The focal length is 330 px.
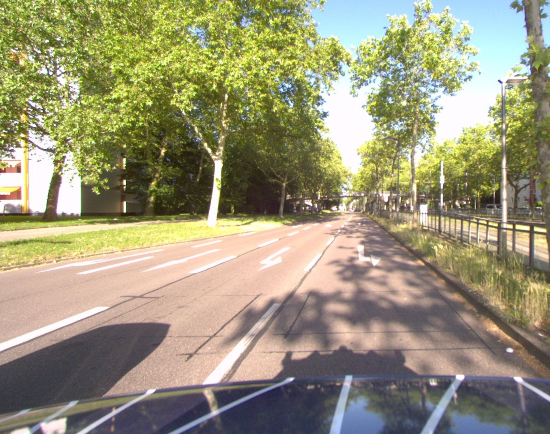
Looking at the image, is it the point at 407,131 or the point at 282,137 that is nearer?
the point at 407,131

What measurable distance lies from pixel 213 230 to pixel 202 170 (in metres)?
21.8

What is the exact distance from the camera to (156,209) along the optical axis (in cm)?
3849

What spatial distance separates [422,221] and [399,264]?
8.16m

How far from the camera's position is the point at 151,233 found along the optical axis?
63.5 ft

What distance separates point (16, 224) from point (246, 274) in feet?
59.3

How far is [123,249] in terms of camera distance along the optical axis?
15284 mm

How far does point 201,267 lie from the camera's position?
1093 cm

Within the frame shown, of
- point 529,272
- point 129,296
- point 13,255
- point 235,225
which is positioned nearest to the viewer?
point 529,272

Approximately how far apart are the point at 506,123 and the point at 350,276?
5188 mm

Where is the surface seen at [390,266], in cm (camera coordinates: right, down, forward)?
(326, 139, 879)

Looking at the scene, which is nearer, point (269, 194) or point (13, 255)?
point (13, 255)

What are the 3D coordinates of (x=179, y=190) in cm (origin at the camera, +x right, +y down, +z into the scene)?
(-987, -293, 3948)

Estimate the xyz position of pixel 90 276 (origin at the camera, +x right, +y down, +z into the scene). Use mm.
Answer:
(-4796, 1615, 10352)

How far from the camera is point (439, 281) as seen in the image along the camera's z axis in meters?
6.23

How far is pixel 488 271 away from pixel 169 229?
61.6 ft

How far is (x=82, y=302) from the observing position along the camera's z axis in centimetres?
751

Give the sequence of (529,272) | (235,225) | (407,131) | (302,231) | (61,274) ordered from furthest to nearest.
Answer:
(235,225) → (302,231) → (407,131) → (61,274) → (529,272)

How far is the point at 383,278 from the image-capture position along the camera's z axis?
7.36m

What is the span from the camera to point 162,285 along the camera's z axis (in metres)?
8.68

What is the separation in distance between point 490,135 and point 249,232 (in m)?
39.0

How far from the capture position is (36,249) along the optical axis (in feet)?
45.7

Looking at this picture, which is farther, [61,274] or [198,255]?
[198,255]
